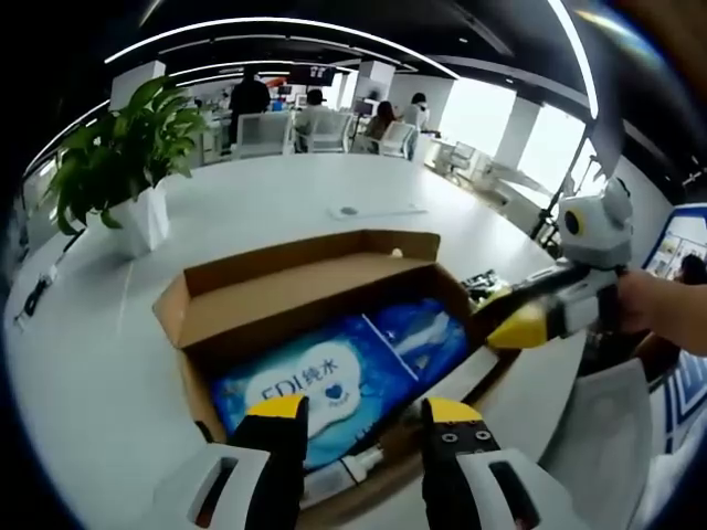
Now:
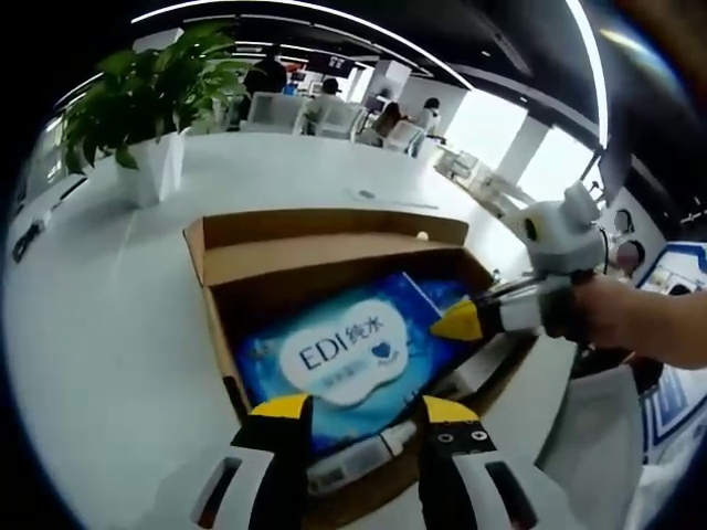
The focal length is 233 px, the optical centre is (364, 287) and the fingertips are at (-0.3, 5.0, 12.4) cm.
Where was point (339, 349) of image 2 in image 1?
[296, 389]
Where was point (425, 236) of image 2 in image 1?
[400, 254]
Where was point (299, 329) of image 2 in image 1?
[263, 370]
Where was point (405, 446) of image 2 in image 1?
[369, 473]
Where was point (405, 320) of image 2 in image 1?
[361, 361]
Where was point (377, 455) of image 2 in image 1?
[339, 481]
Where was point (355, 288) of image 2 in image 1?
[313, 331]
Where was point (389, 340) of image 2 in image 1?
[341, 382]
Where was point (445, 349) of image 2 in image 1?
[399, 387]
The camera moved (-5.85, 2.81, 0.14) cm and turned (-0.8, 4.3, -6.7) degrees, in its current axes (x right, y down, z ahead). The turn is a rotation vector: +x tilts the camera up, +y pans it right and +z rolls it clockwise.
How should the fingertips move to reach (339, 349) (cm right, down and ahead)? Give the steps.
In image 1: (296, 389)
Lens distortion: too large to triangulate
Estimated depth ≈ 17.8 cm
Right of the camera ≈ -2.0 cm
Down from the camera ≈ 4.9 cm
Offset = (right, down, depth) - fingertips = (-2.0, 4.9, 17.8) - (-0.3, 5.0, 12.4) = (-1.7, -0.1, 5.4) cm
Between the fingers? no
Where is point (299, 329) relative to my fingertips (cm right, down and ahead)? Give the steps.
In image 1: (263, 370)
Lens distortion: too large to triangulate
Estimated depth ≈ 17.8 cm
Right of the camera ≈ -5.2 cm
Down from the camera ≈ 3.4 cm
Offset = (right, down, depth) - fingertips = (-5.2, 3.4, 17.8) - (-0.3, 5.0, 12.4) = (-4.9, -1.6, 5.4) cm
Between the fingers? no
